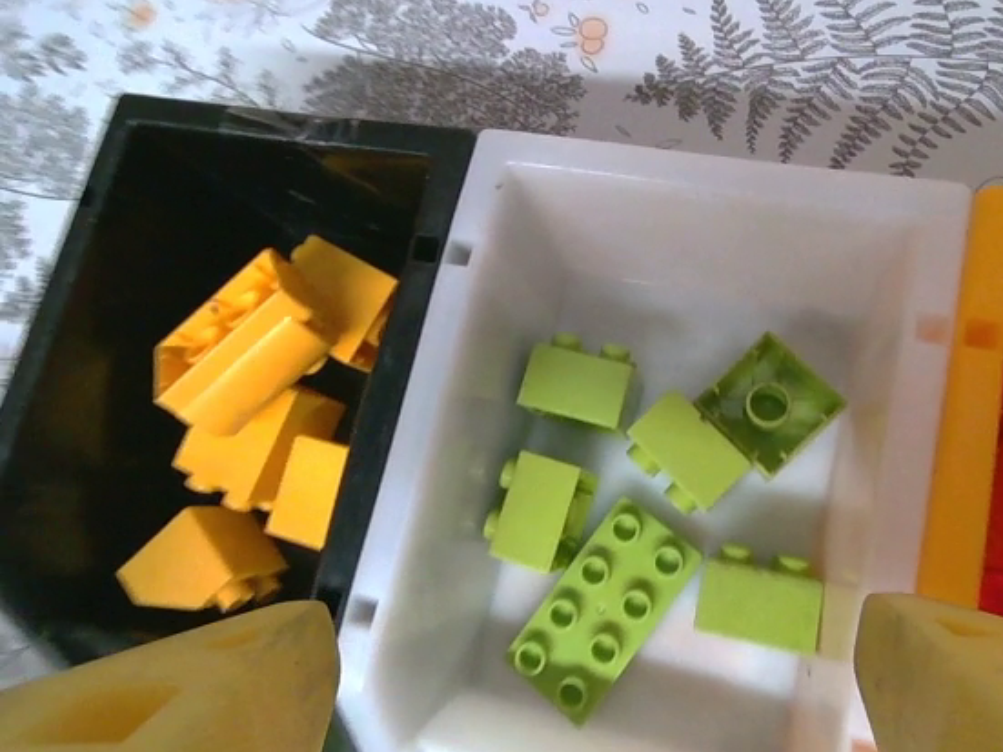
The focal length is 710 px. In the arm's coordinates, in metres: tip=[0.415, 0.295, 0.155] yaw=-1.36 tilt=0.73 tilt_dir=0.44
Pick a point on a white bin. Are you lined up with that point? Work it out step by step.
White bin: at (692, 215)
Going straight down, the gripper lands at: (678, 586)
Error right in the picture ≈ 0.013 m
Error up in the picture ≈ 0.094 m
Picture right, in the arm's axes = (cos(yaw), sin(yaw)) = (cos(-1.36), sin(-1.36)) = (0.209, -0.978)
Picture up, in the arm's axes = (-sin(yaw), cos(yaw)) = (0.978, 0.209)
Move = error right * picture right + error up * picture up = 0.013 * (0.209, -0.978) + 0.094 * (0.978, 0.209) = (0.095, 0.007) m
New position = tip + move = (0.415, 0.295) + (0.095, 0.007) = (0.510, 0.302) m
Distance to move = sqrt(0.095^2 + 0.007^2) = 0.095 m
Lined up (within 0.02 m)? 0.095 >= 0.02, so no
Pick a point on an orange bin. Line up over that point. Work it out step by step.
Orange bin: at (956, 434)
Going straight down, the gripper lands at: (678, 586)
Error right in the picture ≈ 0.065 m
Error up in the picture ≈ 0.033 m
Picture right, in the arm's axes = (cos(yaw), sin(yaw)) = (cos(-1.36), sin(-1.36)) = (0.209, -0.978)
Picture up, in the arm's axes = (-sin(yaw), cos(yaw)) = (0.978, 0.209)
Move = error right * picture right + error up * picture up = 0.065 * (0.209, -0.978) + 0.033 * (0.978, 0.209) = (0.046, -0.057) m
New position = tip + move = (0.415, 0.295) + (0.046, -0.057) = (0.461, 0.238) m
Distance to move = sqrt(0.046^2 + (-0.057)^2) = 0.073 m
Lined up to begin with (within 0.02 m)? 0.073 >= 0.02, so no
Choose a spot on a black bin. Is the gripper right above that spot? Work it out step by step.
Black bin: at (237, 161)
Going straight down, the gripper lands at: (678, 586)
Error right in the picture ≈ -0.126 m
Error up in the picture ≈ 0.129 m
Picture right, in the arm's axes = (cos(yaw), sin(yaw)) = (cos(-1.36), sin(-1.36)) = (0.209, -0.978)
Picture up, in the arm's axes = (-sin(yaw), cos(yaw)) = (0.978, 0.209)
Move = error right * picture right + error up * picture up = -0.126 * (0.209, -0.978) + 0.129 * (0.978, 0.209) = (0.100, 0.150) m
New position = tip + move = (0.415, 0.295) + (0.100, 0.150) = (0.515, 0.445) m
Distance to move = sqrt(0.100^2 + 0.150^2) = 0.180 m
Lined up (within 0.02 m)? 0.180 >= 0.02, so no
